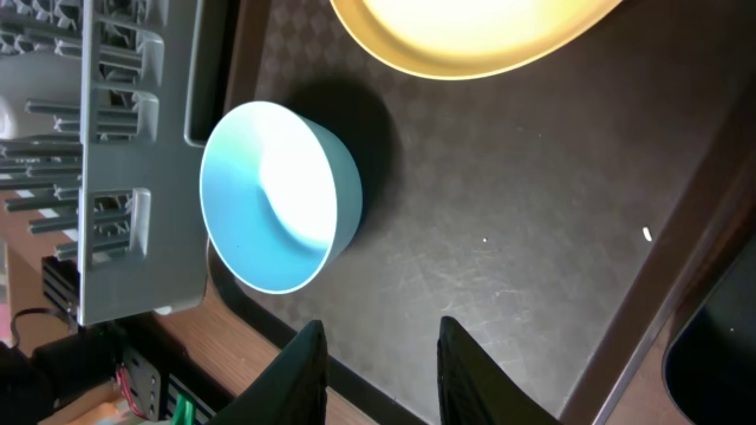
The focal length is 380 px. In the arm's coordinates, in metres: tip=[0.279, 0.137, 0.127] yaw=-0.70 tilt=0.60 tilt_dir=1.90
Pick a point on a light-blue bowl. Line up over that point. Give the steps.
Light-blue bowl: pixel (279, 177)
Spot straight below the gripper: (501, 247)
Offset right in the image ≈ -0.163 m
Offset up in the image ≈ 0.034 m
Image right, in the arm's axes = (cos(yaw), sin(yaw)) = (cos(-0.70), sin(-0.70)) = (0.765, -0.644)
Image up, in the arm's axes = (-sin(yaw), cos(yaw)) = (0.644, 0.765)
Move = offset right × image right + offset up × image up = -0.163 × (0.765, -0.644) + 0.034 × (0.644, 0.765) = (-0.103, 0.131) m
New position = tip + move = (0.279, 0.137) + (-0.103, 0.131) = (0.176, 0.268) m
Length of the move = √((-0.103)² + 0.131²) = 0.167 m
Lined up before the move (within 0.02 m)? 0.167 ≥ 0.02, so no
